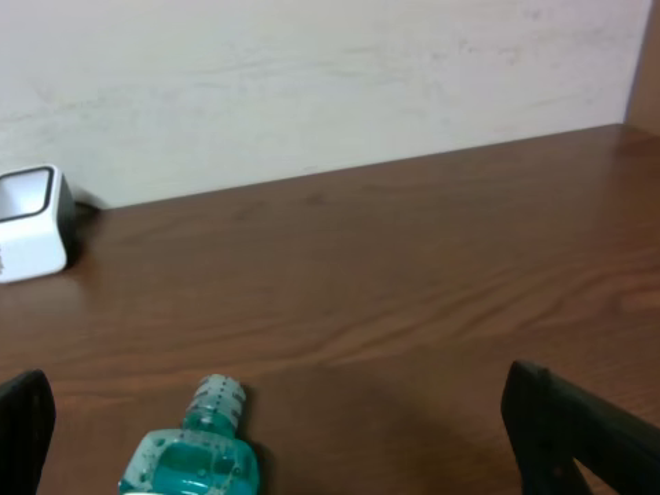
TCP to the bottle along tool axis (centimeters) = 9
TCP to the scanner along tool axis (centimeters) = 34
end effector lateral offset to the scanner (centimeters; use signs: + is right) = -25
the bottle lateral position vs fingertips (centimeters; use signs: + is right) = -4
